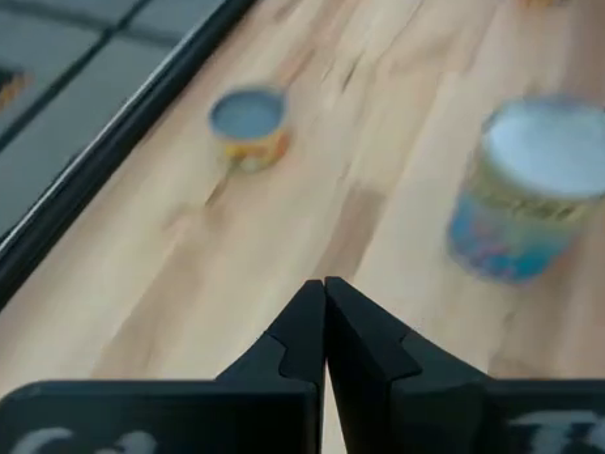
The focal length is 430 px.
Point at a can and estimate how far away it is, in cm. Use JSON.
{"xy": [553, 158], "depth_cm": 20.4}
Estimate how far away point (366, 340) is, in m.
0.07
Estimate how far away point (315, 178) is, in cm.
33.4
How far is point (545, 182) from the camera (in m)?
0.20
